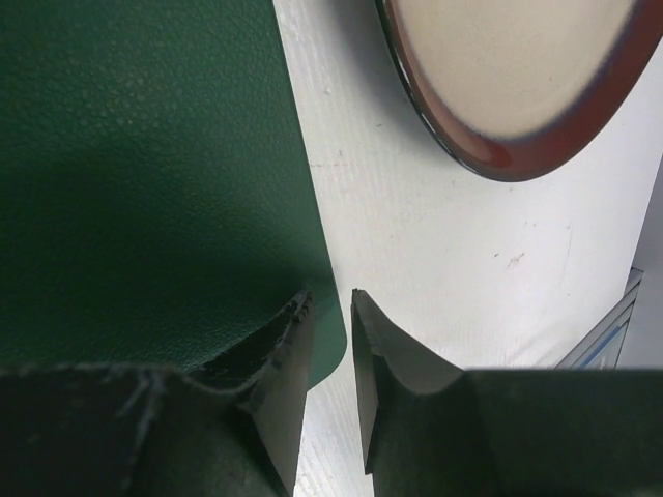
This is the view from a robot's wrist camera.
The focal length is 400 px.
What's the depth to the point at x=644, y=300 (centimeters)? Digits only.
44.3
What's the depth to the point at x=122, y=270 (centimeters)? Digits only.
10.8
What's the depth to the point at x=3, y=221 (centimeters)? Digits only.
8.9
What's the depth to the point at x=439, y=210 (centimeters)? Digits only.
18.1
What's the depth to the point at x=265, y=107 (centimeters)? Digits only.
11.5
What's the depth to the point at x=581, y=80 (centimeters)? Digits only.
19.6
